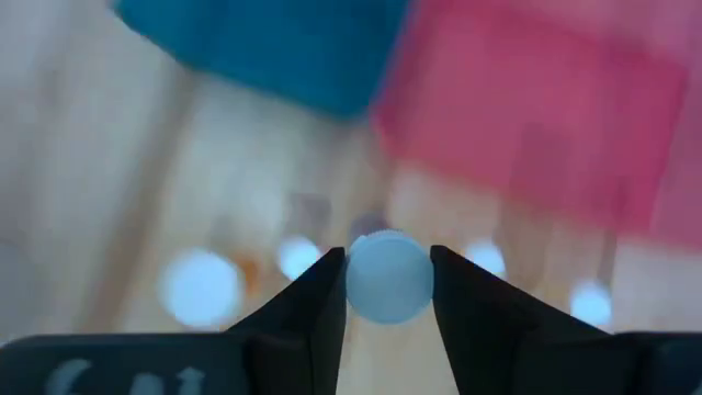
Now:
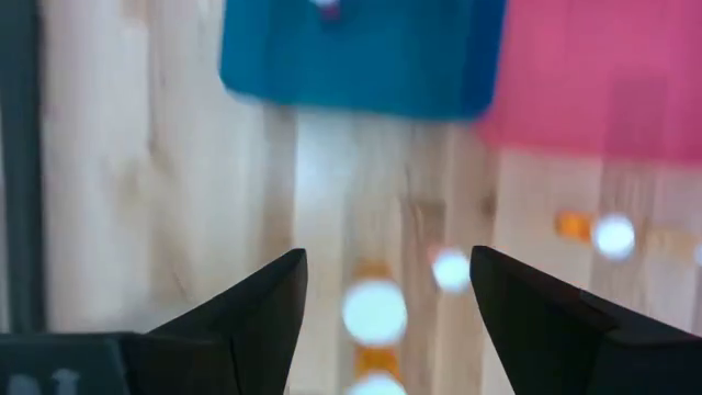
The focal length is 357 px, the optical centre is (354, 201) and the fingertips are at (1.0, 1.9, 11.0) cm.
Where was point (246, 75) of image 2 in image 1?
[155, 20]
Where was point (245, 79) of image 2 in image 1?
[153, 24]
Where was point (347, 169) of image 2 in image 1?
[241, 151]
